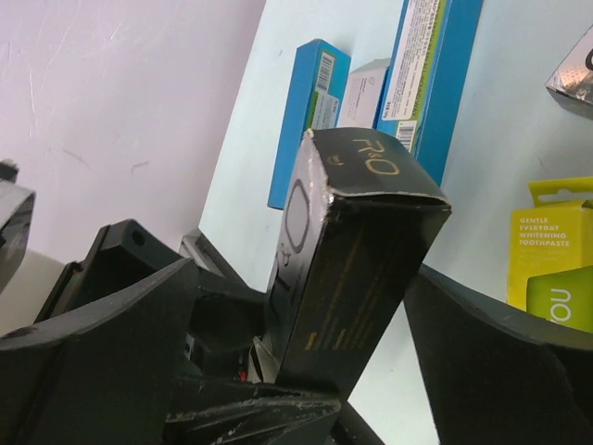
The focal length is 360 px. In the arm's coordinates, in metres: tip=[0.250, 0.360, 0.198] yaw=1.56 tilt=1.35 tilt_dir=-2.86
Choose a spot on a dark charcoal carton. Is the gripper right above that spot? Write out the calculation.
Dark charcoal carton: pixel (365, 212)
Going straight down, the gripper lands at: (297, 265)
Error right in the image ≈ 0.052 m
Error up in the image ≈ 0.005 m
Image right, in the arm's axes = (cos(yaw), sin(yaw)) = (cos(1.56), sin(1.56)) = (0.011, 1.000)
Image up, in the arm's axes = (-sin(yaw), cos(yaw)) = (-1.000, 0.011)
Move = error right × image right + error up × image up = 0.052 × (0.011, 1.000) + 0.005 × (-1.000, 0.011) = (-0.004, 0.052) m
New position = tip + move = (0.250, 0.360) + (-0.004, 0.052) = (0.246, 0.412) m
Distance to move = √((-0.004)² + 0.052²) = 0.052 m
Lined up (within 0.02 m)? 0.052 ≥ 0.02, so no
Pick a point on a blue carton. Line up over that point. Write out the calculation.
Blue carton: pixel (431, 55)
Going straight down, the gripper lands at: (297, 265)
Error right in the image ≈ 0.003 m
Error up in the image ≈ 0.178 m
Image right, in the arm's axes = (cos(yaw), sin(yaw)) = (cos(1.56), sin(1.56)) = (0.011, 1.000)
Image up, in the arm's axes = (-sin(yaw), cos(yaw)) = (-1.000, 0.011)
Move = error right × image right + error up × image up = 0.003 × (0.011, 1.000) + 0.178 × (-1.000, 0.011) = (-0.178, 0.005) m
New position = tip + move = (0.250, 0.360) + (-0.178, 0.005) = (0.072, 0.365) m
Distance to move = √((-0.178)² + 0.005²) = 0.178 m
Lined up to begin with (within 0.02 m)? 0.178 ≥ 0.02, so no
